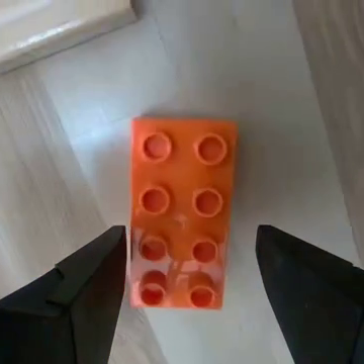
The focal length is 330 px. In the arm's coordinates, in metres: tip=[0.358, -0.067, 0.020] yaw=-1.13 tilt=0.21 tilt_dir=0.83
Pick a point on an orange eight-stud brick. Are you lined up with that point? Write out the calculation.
Orange eight-stud brick: at (181, 202)
Spot straight below the gripper: (191, 242)
Error right in the picture ~ -0.003 m
Error up in the picture ~ 0.014 m
Picture right, in the arm's axes = (cos(yaw), sin(yaw)) = (cos(-1.13), sin(-1.13)) = (0.427, -0.904)
Picture up, in the arm's axes = (-sin(yaw), cos(yaw)) = (0.904, 0.427)
Move = error right * picture right + error up * picture up = -0.003 * (0.427, -0.904) + 0.014 * (0.904, 0.427) = (0.011, 0.009) m
Goal = tip + move = (0.358, -0.067) + (0.011, 0.009) = (0.369, -0.058) m
Distance to move = sqrt(0.011**2 + 0.009**2) = 0.014 m
Lined up (within 0.02 m)? 0.014 < 0.02, so yes
